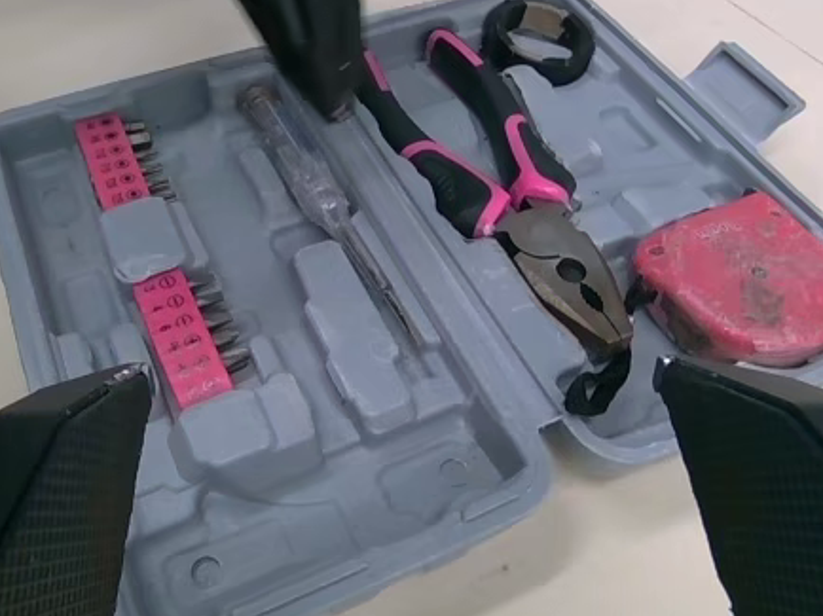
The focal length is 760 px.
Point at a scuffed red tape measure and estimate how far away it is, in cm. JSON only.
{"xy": [748, 287], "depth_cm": 22.6}
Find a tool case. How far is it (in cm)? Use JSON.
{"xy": [292, 486], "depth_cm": 19.7}
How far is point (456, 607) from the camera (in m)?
0.186
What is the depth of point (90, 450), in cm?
8.0
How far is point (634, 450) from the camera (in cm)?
19.8
